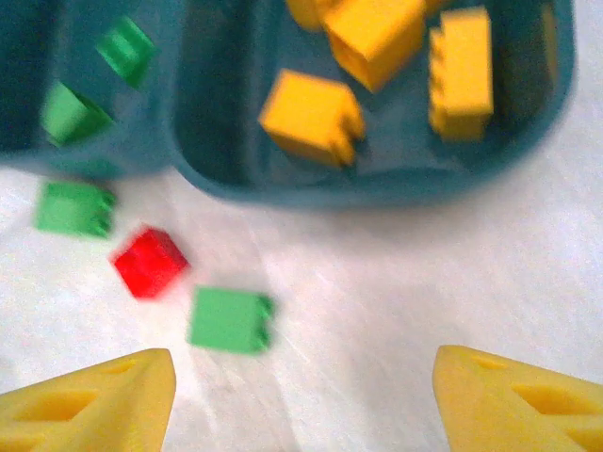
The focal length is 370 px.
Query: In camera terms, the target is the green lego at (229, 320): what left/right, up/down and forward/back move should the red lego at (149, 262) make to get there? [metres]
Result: 0.048 to the right, 0.029 down, 0.014 back
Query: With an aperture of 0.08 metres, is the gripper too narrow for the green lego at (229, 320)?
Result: No
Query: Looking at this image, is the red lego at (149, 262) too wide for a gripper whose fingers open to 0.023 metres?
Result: Yes
